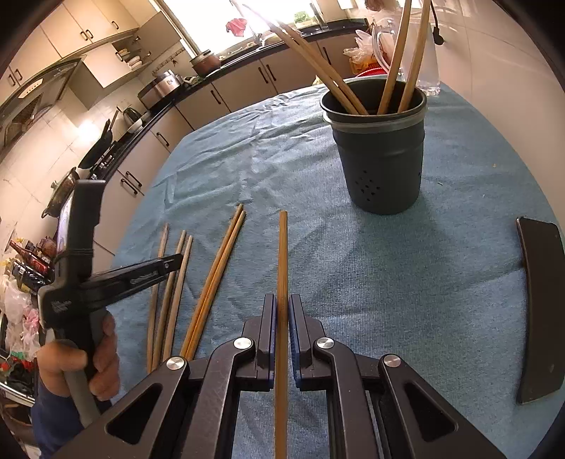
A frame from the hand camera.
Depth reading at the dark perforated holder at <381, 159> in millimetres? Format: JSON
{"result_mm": 129}
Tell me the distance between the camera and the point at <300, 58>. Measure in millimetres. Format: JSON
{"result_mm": 943}
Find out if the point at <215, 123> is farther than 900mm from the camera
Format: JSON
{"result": false}
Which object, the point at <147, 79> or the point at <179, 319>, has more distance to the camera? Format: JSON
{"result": "point at <147, 79>"}
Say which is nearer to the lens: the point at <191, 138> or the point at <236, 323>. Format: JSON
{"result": "point at <236, 323>"}
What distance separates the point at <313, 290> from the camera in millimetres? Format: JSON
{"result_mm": 170}
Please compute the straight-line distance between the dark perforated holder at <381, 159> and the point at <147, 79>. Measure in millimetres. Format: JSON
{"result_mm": 2443}
